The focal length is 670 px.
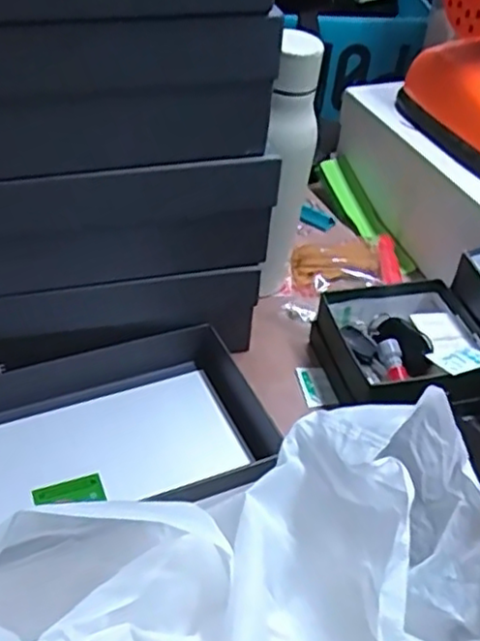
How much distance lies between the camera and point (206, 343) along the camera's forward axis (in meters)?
0.58

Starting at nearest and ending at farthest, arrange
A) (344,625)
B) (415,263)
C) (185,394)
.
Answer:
(344,625)
(185,394)
(415,263)

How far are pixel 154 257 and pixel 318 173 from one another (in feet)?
1.29

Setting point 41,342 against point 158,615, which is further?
point 41,342

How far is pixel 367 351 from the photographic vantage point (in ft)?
1.90

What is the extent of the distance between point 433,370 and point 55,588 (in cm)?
33.7

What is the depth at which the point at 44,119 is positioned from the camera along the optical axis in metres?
0.42

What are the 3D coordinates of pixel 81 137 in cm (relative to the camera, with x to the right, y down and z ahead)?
(-10.1, -11.5, 43.8)

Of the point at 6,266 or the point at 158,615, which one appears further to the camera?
the point at 6,266

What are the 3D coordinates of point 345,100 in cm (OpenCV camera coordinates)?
(12.5, -25.8, 81.8)

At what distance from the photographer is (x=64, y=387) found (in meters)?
0.55

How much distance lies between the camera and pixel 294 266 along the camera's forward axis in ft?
2.32

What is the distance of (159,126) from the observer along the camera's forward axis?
17.80 inches

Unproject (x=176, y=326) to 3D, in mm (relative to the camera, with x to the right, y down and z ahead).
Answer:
(-54, 6, 570)

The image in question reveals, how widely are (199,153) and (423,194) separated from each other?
331 millimetres

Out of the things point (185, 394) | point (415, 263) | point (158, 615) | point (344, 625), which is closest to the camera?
point (158, 615)

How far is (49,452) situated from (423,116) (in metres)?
0.54

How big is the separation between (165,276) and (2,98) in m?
0.18

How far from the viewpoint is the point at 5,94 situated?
0.41m

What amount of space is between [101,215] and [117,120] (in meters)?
0.07

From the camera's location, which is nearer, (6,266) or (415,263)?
(6,266)

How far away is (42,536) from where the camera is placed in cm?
34.9

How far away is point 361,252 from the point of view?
717 millimetres
